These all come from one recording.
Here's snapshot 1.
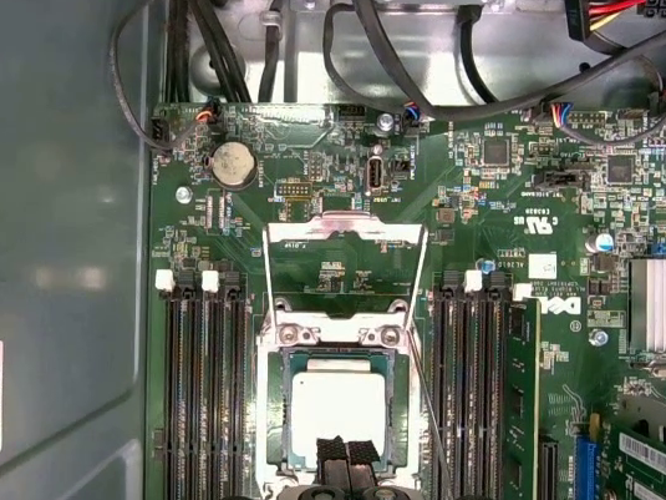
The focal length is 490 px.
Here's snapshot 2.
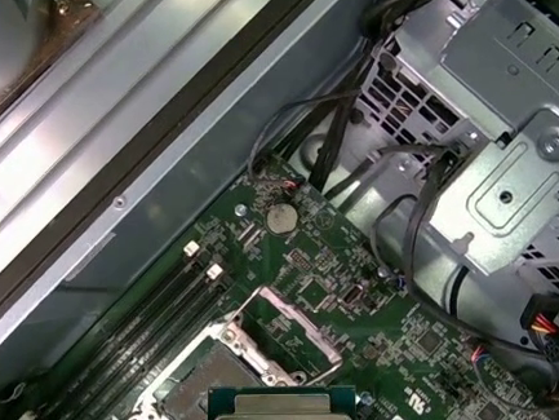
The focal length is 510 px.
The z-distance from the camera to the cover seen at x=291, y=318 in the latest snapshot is 0.325 meters.
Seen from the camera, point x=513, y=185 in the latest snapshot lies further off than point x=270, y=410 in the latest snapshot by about 0.112 meters.
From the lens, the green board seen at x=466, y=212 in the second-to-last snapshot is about 0.232 meters away.
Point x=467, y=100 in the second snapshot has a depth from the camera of 0.267 meters.
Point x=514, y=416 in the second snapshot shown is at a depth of 0.320 meters.
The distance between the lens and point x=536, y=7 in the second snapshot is 0.273 meters.
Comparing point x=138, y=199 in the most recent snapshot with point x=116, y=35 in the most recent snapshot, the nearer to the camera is point x=138, y=199 in the most recent snapshot.
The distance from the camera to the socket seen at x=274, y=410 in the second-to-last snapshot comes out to 0.225 meters.
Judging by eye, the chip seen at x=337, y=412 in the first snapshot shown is 0.219 meters from the camera.
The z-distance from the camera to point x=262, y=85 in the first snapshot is 0.248 meters.
